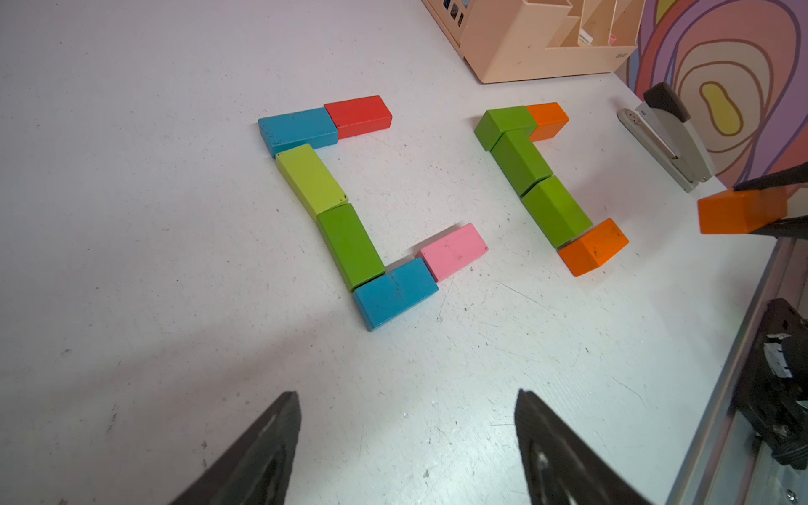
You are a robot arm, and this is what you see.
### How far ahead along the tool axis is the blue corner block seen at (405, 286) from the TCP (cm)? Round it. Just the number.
11

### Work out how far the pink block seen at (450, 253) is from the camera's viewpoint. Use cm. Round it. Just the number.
24

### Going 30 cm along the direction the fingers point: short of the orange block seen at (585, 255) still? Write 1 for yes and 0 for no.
0

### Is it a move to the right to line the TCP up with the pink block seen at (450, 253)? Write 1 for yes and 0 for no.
1

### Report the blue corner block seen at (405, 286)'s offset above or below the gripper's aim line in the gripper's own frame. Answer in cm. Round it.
3 down

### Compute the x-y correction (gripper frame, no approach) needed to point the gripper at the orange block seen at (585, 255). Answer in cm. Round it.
17 right, then 4 down

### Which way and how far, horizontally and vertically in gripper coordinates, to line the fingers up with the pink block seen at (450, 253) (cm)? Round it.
4 right, then 2 down

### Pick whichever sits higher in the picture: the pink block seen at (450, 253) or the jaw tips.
the pink block seen at (450, 253)

